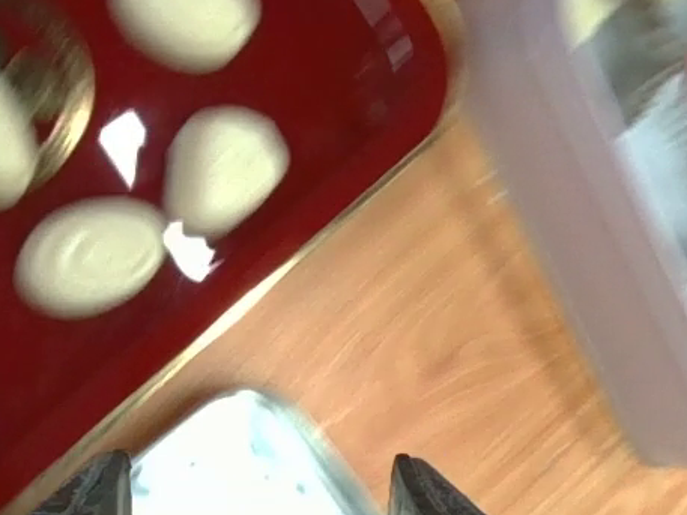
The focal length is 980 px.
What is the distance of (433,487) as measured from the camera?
0.409 feet

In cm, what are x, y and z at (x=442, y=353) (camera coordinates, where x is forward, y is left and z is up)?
(31.2, -3.1, -3.1)

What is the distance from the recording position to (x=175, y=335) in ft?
0.872

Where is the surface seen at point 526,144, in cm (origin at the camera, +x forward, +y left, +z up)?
(30.3, -5.4, 3.3)

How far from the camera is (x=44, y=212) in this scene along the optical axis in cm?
25.2

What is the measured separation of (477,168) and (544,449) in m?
0.096

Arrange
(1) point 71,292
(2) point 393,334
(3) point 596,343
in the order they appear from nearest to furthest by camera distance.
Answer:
(1) point 71,292
(2) point 393,334
(3) point 596,343

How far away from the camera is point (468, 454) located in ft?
1.033

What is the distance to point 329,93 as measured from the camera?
293 mm

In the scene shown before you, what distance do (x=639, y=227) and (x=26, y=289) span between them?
0.169 metres

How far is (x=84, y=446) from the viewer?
0.843 ft

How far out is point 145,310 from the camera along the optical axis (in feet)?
0.864

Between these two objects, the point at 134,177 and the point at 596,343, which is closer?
the point at 134,177

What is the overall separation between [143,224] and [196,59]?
5.0 centimetres

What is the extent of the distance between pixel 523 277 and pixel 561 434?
0.182 ft

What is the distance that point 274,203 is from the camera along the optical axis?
0.283 m

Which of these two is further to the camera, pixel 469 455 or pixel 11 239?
pixel 469 455
